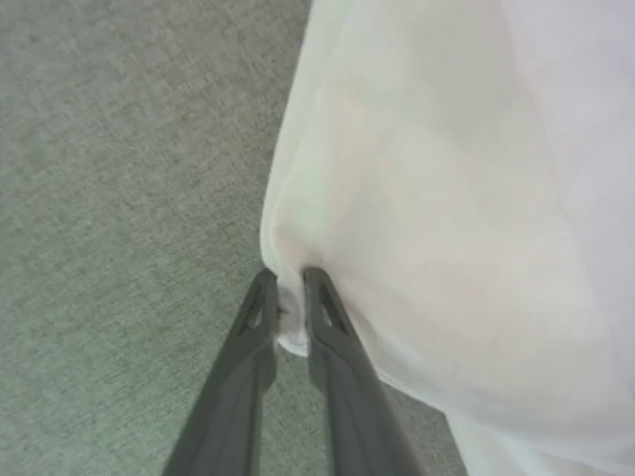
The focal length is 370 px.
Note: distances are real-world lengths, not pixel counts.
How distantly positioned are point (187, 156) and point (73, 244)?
0.036 m

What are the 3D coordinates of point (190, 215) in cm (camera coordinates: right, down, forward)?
(-3.2, -0.6, 9.3)

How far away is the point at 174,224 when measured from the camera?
0.305ft

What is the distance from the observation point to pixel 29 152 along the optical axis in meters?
0.087

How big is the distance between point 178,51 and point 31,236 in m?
0.059

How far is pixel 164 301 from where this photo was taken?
0.095m

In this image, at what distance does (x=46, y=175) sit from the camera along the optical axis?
0.287ft

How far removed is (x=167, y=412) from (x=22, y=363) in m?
0.039

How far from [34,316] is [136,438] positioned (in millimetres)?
42

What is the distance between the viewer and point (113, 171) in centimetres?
8.9

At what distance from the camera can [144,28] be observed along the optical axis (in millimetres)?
88

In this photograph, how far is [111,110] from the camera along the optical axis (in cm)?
8.8

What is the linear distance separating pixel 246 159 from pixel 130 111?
0.101 feet

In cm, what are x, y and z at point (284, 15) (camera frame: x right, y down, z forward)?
(-0.8, -5.6, 9.0)

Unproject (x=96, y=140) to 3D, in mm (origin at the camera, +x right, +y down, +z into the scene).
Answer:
(-55, -24, 88)

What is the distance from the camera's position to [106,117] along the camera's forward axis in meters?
0.088

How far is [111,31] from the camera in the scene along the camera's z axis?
87 millimetres
